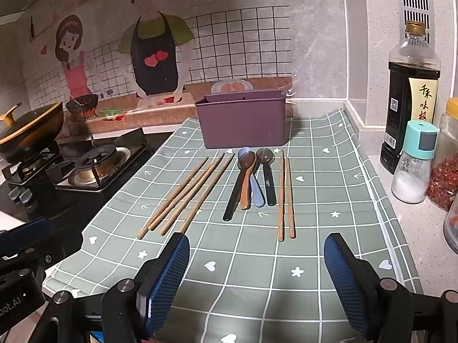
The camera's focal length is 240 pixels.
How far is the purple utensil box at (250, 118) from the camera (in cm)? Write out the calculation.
Real size ≈ 18.0 cm
Edge pixels: (199, 121), (285, 117)
Size in the image = √((285 − 199)² + (121 − 117)²) = 86 px
Distance from the camera = focal length × real size ÷ size in the image = 240 × 18.0 ÷ 86 = 50.2 cm
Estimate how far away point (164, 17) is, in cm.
54.4
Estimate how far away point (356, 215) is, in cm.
30.6
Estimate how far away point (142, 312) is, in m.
0.065
